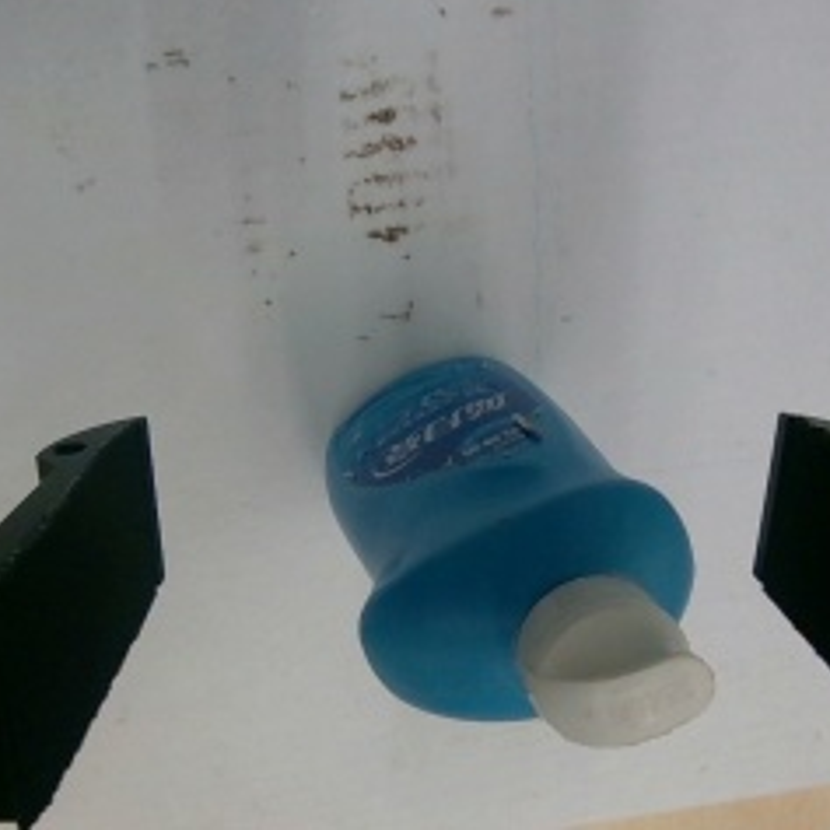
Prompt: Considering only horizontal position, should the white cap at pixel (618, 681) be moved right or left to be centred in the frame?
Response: left

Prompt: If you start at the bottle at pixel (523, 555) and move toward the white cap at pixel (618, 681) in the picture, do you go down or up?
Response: down

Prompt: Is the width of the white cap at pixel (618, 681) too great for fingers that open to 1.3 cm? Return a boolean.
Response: true

